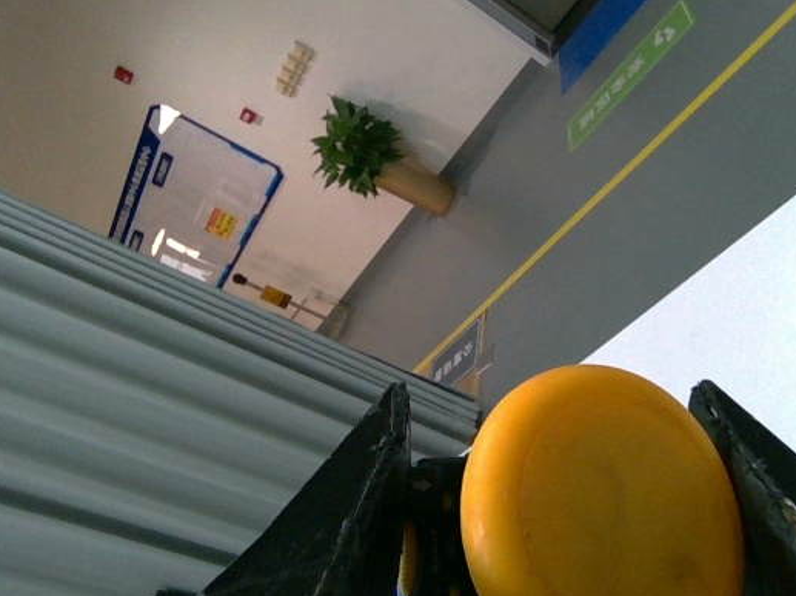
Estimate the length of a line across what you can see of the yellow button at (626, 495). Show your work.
Actual size: about 3.6 cm
Opposite edges: (462, 495), (733, 495)
Size in pixels = 733 - 462 = 271 px
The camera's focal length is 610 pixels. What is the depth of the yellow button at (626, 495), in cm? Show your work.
Depth = focal length * actual size / size in pixels = 610 * 3.6 / 271 = 8.1 cm
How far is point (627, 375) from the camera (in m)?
0.089
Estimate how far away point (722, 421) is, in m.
0.087
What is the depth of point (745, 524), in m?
0.079
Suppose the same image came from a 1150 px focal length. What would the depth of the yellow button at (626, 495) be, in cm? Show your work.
Depth = focal length * actual size / size in pixels = 1150 * 3.6 / 271 = 15.3 cm
